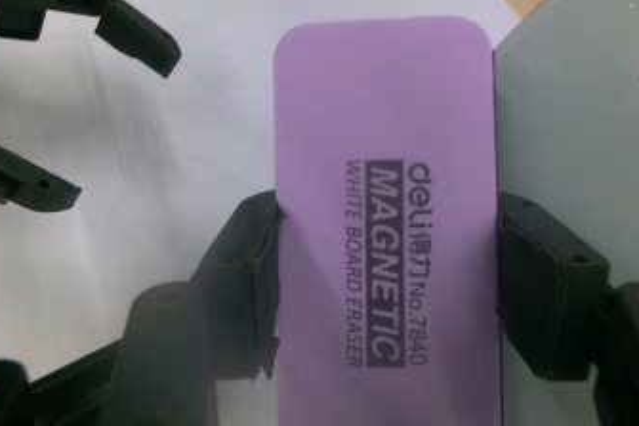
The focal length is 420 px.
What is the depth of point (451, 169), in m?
0.082
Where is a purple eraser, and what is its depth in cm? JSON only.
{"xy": [388, 360], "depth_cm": 8.3}
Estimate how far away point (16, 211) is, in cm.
21.9
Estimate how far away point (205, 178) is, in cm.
25.2
